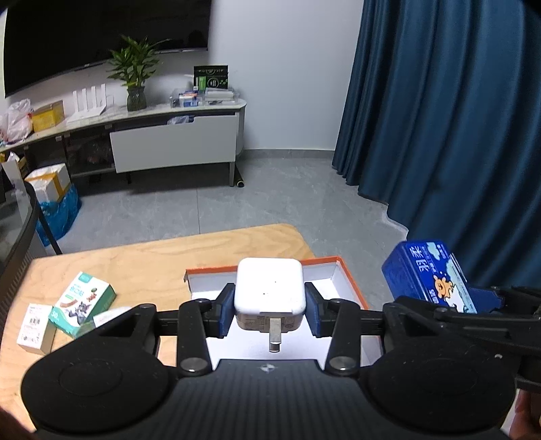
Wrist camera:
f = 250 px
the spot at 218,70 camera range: 115.1 cm
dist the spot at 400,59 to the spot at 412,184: 65.5 cm
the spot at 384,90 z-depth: 114.0 cm
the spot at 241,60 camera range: 120.7 cm
